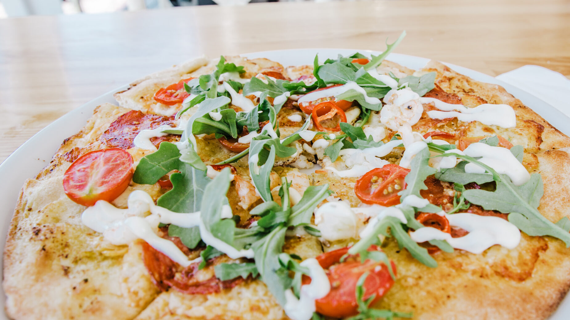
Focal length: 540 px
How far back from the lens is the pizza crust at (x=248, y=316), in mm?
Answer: Approximately 251 millimeters.
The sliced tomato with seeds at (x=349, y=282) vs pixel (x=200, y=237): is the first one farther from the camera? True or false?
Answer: False.
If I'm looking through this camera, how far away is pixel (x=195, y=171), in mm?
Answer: Approximately 308 millimeters.
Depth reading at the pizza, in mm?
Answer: Approximately 291 millimeters.
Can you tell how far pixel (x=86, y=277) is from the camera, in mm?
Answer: Approximately 265 millimeters.
